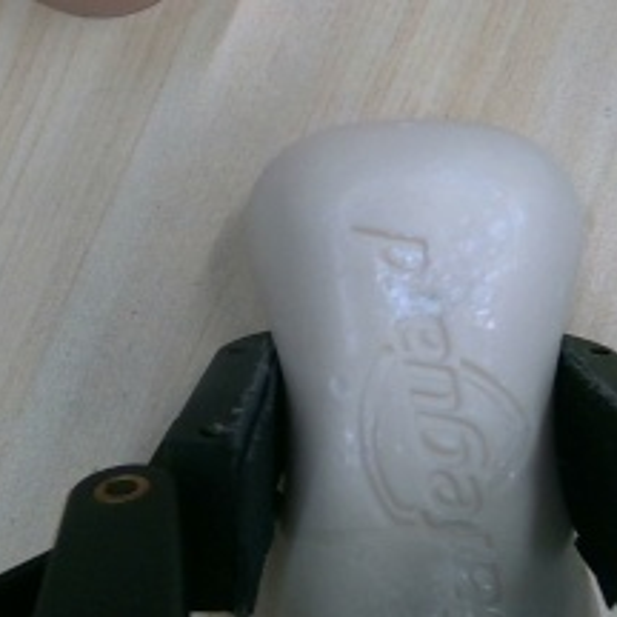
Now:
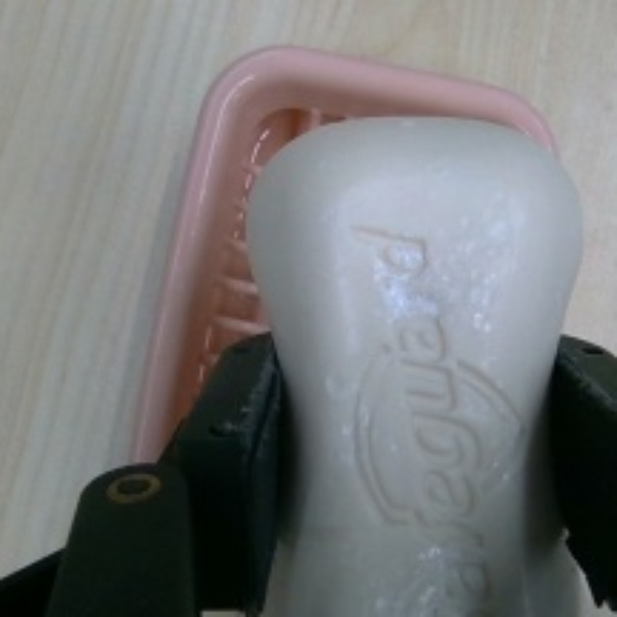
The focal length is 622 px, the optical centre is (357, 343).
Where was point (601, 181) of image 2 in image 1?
out of view
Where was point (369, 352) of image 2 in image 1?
moved
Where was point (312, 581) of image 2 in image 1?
moved
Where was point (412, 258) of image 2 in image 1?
moved
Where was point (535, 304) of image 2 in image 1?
moved
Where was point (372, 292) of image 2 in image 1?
moved
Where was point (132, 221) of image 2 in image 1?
out of view
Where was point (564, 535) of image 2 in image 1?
on the gripper
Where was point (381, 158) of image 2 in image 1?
moved
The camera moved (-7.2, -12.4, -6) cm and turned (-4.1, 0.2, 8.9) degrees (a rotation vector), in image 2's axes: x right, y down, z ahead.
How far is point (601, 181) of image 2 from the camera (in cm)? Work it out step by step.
Match in image 1: out of view, so can't triangulate
Estimated depth ≈ 17.5 cm
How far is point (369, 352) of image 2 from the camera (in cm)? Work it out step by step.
Match in image 1: it moved, so can't triangulate
Estimated depth ≈ 7.3 cm
